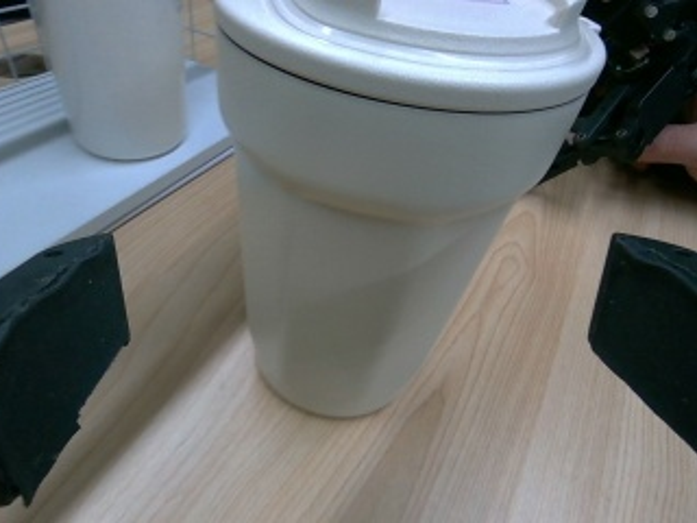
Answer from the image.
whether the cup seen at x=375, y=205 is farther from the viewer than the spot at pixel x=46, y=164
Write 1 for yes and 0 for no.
0
